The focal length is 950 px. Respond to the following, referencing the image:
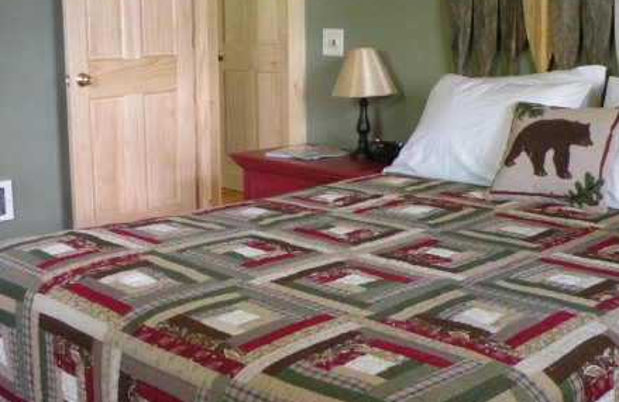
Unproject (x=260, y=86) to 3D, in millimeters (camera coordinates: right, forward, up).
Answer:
(-306, 5840, 708)

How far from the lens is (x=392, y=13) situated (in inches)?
154

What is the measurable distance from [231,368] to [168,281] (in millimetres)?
497

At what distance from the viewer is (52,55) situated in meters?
4.50

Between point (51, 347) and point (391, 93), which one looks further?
point (391, 93)

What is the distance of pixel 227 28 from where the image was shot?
5.99 metres

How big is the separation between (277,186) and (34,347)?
190 cm

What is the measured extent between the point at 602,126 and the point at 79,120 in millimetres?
2485

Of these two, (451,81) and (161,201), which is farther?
(161,201)

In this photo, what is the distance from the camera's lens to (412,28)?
3.86 meters

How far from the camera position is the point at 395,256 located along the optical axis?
231cm

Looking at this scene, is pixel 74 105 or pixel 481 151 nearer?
pixel 481 151

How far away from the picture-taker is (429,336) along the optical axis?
1756mm

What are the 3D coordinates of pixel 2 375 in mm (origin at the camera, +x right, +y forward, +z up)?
(-740, 2268, -421)

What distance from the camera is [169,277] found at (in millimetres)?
2128

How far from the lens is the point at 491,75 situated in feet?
11.8

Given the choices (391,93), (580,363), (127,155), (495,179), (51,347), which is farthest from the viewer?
(127,155)

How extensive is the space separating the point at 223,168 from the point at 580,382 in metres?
4.76

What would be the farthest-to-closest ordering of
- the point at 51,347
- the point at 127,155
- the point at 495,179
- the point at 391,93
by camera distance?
the point at 127,155 → the point at 391,93 → the point at 495,179 → the point at 51,347

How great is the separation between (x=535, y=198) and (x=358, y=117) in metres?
1.36

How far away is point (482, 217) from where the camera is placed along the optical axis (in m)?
2.70

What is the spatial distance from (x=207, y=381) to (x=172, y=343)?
0.15 meters

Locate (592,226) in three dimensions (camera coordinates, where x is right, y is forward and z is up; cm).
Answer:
(75, 257, -7)
